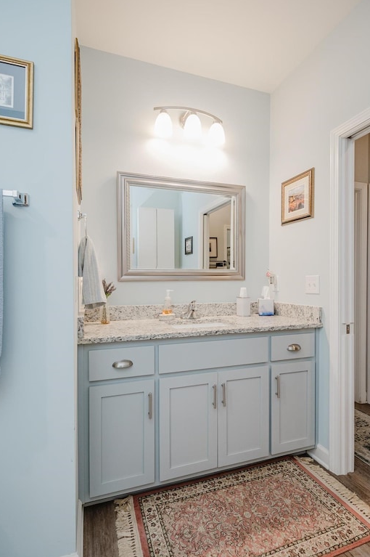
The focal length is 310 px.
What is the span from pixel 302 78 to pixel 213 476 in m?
2.68

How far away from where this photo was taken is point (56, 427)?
3.75ft

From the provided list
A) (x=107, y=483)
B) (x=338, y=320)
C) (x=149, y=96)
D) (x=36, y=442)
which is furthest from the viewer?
(x=149, y=96)

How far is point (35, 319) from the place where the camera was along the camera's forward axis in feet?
3.72

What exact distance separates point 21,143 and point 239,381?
1564 mm

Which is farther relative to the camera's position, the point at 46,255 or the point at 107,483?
the point at 107,483

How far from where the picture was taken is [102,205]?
210cm

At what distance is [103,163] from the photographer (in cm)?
210

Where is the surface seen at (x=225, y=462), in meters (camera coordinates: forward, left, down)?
(1.73, -0.23, 1.07)

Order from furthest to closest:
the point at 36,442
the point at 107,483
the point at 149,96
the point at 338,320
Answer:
the point at 149,96 > the point at 338,320 > the point at 107,483 > the point at 36,442

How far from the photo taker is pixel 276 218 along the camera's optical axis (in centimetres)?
245

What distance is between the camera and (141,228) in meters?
2.18

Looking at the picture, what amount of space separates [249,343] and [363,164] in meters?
2.24

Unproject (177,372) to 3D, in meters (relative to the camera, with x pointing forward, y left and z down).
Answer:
(1.64, 0.04, 0.51)

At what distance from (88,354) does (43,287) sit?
1.58 ft

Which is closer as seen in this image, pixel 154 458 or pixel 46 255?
pixel 46 255

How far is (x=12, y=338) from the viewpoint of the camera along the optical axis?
1.11 metres

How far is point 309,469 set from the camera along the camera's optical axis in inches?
71.8

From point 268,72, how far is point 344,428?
2.49 meters

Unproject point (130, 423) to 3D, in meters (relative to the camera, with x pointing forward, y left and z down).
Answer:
(1.54, 0.28, 0.75)

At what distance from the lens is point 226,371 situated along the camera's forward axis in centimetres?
175

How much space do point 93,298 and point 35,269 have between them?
1.80 feet

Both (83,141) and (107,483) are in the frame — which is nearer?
(107,483)
